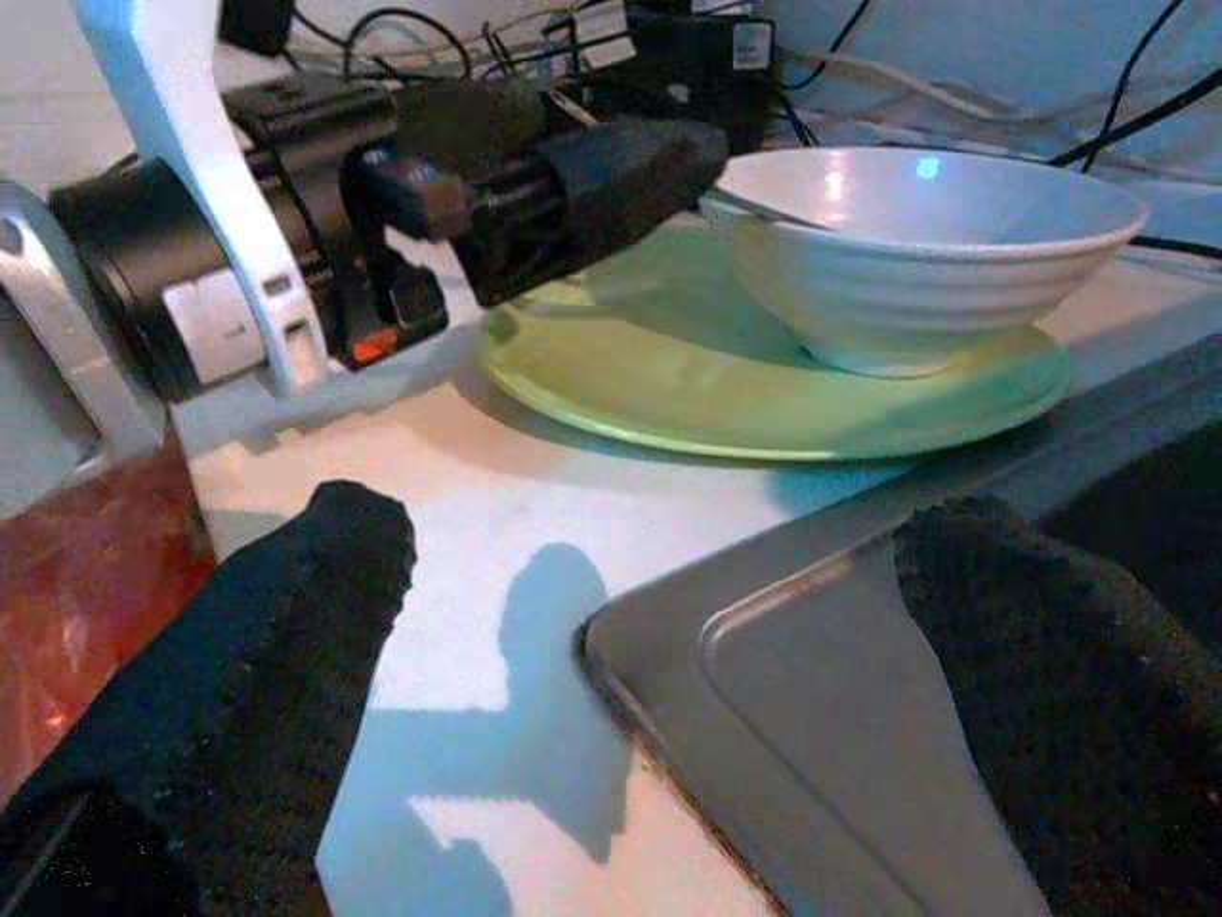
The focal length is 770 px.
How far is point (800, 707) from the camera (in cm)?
16.6
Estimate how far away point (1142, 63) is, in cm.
43.0
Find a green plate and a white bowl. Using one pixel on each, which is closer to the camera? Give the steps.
Green plate: at (646, 348), depth ≈ 31.9 cm
White bowl: at (944, 249), depth ≈ 22.2 cm
Depths: 22.2 < 31.9
Closer: white bowl
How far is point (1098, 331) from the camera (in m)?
0.347
